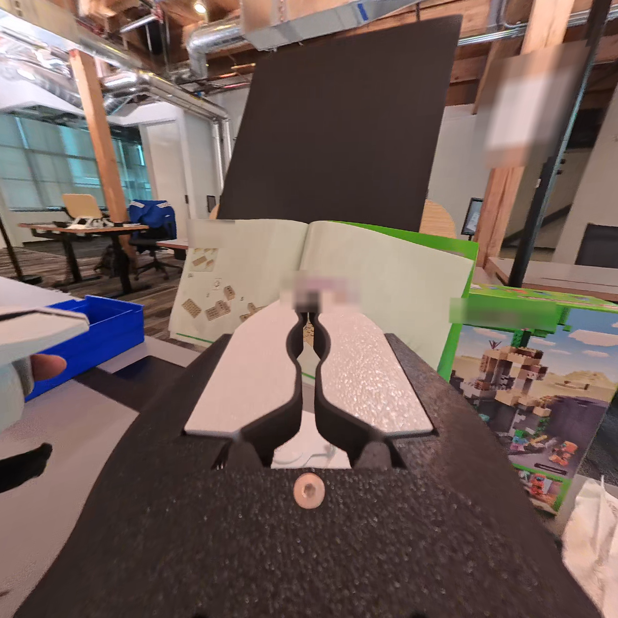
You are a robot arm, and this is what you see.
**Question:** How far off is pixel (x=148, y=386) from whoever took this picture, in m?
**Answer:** 0.535

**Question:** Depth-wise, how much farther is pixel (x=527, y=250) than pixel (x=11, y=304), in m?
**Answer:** 0.259

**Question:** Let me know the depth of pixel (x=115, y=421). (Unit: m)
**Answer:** 0.450

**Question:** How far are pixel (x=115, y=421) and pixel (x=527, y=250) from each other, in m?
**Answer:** 1.404

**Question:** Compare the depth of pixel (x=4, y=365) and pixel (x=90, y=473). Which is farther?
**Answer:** pixel (x=90, y=473)

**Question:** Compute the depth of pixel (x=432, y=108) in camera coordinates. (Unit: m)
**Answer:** 0.292

